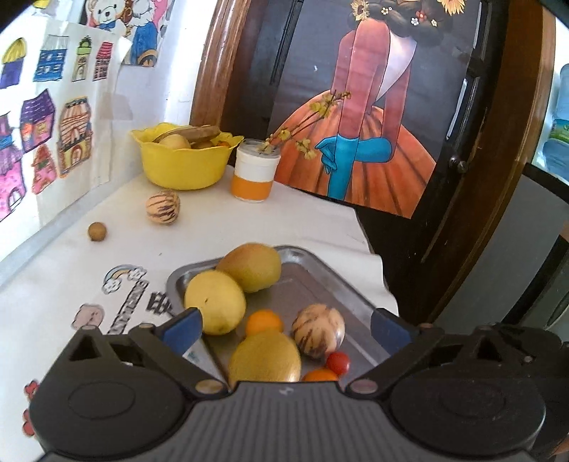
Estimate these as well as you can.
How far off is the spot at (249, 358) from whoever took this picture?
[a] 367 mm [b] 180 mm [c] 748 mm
b
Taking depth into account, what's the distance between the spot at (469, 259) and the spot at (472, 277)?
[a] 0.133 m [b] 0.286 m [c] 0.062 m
c
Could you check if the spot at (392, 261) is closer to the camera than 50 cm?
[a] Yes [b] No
b
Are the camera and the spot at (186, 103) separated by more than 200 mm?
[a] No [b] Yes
b
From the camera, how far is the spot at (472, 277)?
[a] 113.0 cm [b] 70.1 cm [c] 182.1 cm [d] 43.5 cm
b
